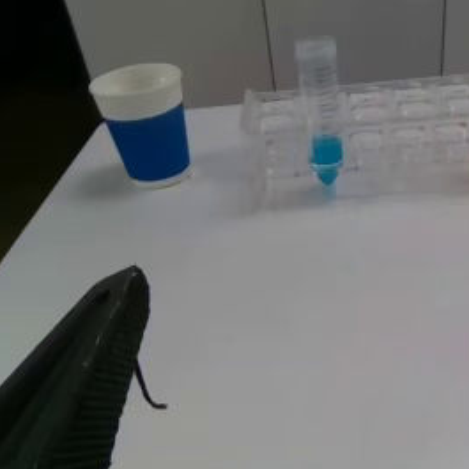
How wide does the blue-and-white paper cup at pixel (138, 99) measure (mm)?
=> 63
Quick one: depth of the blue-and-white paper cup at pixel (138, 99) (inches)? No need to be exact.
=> 18
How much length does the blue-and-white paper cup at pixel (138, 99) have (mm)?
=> 105
